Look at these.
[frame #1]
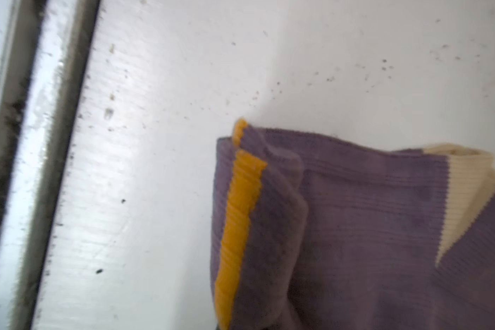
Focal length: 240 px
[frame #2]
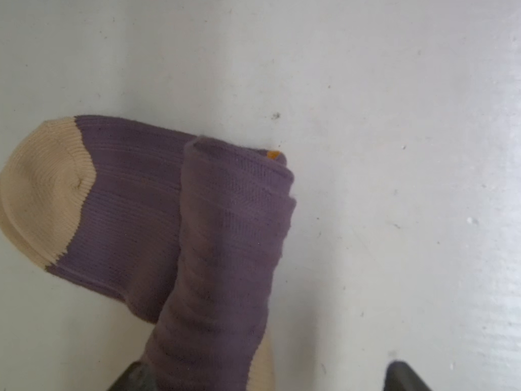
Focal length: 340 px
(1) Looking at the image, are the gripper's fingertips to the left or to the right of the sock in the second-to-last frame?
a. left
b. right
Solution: a
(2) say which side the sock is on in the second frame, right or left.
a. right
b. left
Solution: b
